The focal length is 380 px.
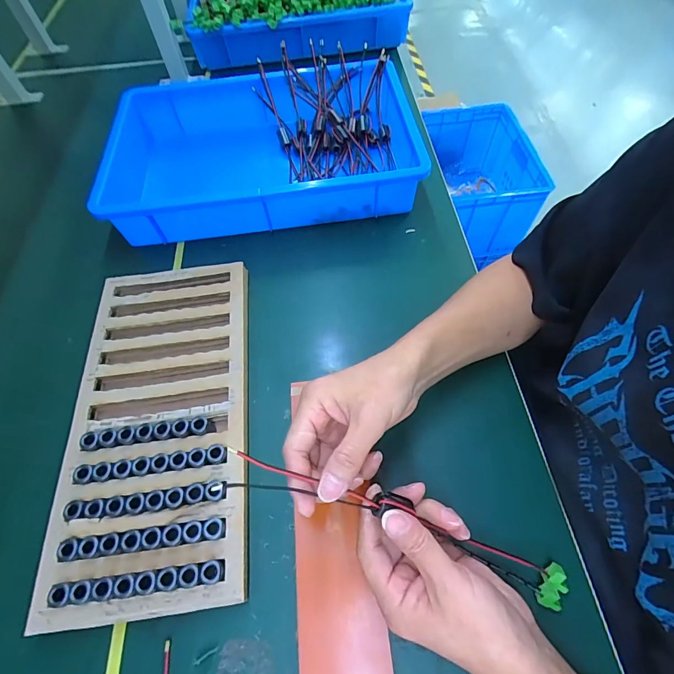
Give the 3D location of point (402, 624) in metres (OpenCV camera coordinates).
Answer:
(0.045, 0.199, 0.260)

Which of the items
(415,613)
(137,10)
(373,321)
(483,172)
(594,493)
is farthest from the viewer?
(483,172)

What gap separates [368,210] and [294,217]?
0.103 m

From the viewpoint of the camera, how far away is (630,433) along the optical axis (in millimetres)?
252

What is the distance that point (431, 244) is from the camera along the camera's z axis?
0.510 meters

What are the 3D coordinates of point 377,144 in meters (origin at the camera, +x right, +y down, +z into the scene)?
(0.064, -0.303, 0.591)

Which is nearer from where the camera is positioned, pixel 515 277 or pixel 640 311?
pixel 640 311

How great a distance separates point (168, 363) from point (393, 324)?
26.9cm

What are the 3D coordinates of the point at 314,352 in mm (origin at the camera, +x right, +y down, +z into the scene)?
(-26, 18, 441)

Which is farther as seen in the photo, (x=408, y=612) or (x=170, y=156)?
(x=170, y=156)

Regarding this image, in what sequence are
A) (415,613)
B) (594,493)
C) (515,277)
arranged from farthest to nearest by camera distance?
(515,277) → (594,493) → (415,613)

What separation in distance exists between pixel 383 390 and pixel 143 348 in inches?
11.53

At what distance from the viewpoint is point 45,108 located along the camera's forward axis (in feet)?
2.258

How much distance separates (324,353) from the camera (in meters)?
0.439

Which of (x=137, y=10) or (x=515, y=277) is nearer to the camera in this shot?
(x=515, y=277)

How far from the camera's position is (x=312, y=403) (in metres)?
0.287

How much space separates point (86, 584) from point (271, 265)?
0.378 m

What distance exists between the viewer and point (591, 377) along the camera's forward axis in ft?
0.948

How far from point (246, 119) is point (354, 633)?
2.251 feet

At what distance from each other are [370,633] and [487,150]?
4.297 feet

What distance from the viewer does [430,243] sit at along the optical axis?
1.674ft

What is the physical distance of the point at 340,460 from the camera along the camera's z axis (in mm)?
265

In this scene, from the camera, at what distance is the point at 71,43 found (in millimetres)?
744
